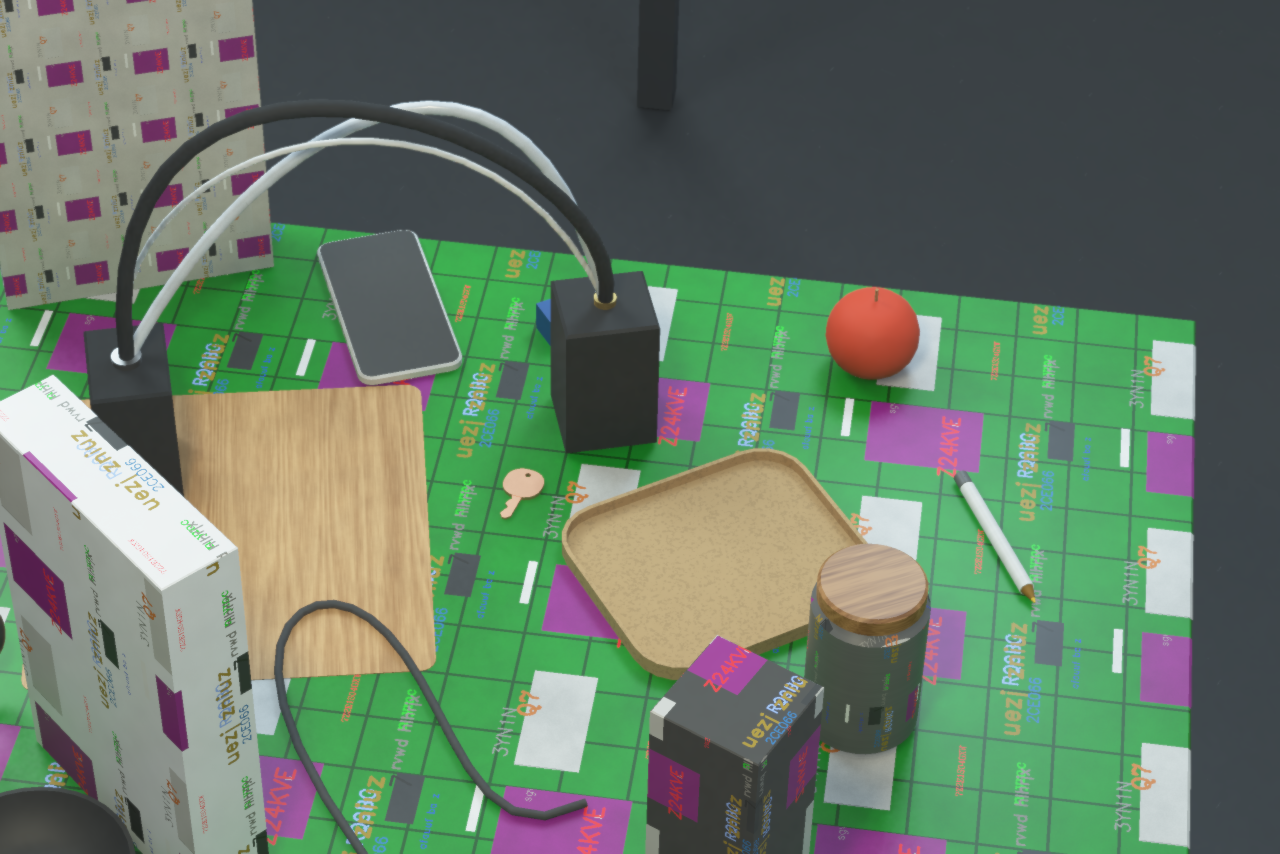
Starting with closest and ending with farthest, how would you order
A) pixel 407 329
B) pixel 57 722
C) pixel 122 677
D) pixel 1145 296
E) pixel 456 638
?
pixel 122 677 < pixel 57 722 < pixel 456 638 < pixel 407 329 < pixel 1145 296

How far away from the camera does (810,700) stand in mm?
1682

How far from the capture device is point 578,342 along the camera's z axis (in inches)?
80.83

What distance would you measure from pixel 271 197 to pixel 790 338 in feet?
4.644

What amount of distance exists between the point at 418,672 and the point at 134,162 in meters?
0.458

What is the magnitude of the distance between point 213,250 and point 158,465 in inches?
9.79

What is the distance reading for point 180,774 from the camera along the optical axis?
68.43 inches

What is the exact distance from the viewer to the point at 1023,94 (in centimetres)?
368.6

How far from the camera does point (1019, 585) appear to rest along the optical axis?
79.92 inches

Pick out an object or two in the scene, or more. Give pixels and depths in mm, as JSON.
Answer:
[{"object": "pen", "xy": [995, 534], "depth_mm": 2061}]

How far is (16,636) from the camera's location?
1989mm

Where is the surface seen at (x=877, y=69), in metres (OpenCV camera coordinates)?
(0.291, -0.439, 3.718)

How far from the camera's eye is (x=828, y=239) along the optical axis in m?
3.477

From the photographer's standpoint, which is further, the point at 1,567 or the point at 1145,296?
the point at 1145,296

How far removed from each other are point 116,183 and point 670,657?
0.547 m

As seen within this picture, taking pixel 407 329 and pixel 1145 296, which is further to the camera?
pixel 1145 296

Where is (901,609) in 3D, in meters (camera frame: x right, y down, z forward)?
(0.160, 0.111, 1.849)

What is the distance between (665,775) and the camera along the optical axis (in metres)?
1.702
